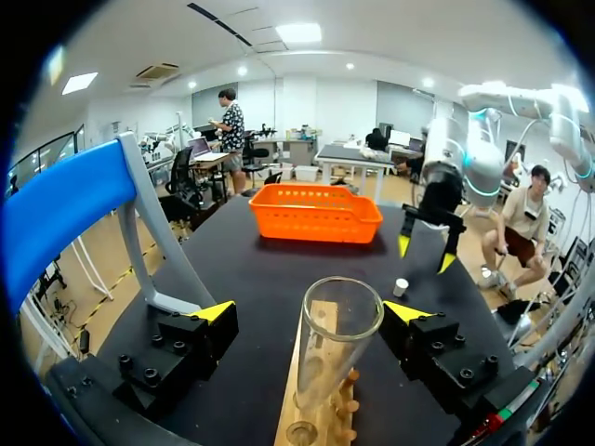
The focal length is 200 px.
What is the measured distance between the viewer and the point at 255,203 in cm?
43.8

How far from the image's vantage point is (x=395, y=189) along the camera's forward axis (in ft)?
11.66

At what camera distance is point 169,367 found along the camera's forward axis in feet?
0.13

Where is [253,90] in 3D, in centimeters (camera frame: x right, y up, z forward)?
(-146.1, 388.2, 422.3)

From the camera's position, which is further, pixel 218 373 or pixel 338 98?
pixel 338 98

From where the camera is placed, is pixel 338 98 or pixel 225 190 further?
pixel 338 98

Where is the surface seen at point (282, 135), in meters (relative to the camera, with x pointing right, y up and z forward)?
(-0.656, 2.590, 4.771)

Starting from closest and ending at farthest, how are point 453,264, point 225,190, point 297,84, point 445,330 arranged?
point 445,330 → point 453,264 → point 225,190 → point 297,84

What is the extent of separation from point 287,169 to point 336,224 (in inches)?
129.45

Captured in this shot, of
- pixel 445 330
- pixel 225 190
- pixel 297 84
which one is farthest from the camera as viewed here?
pixel 297 84

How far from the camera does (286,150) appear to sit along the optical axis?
377.6cm

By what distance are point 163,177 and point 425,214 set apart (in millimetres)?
5602

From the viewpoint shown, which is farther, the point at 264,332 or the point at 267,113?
the point at 267,113

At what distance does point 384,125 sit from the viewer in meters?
4.29

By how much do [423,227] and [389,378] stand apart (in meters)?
0.48

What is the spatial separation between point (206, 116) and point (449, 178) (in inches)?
253.43

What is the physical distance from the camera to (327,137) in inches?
182.12

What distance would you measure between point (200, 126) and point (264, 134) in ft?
8.66

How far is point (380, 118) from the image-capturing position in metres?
4.28

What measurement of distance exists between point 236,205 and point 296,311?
0.45m

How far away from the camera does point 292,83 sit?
388.4 cm

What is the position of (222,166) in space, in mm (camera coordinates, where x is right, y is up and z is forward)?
(-1077, 843, 2267)

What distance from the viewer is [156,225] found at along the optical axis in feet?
0.54
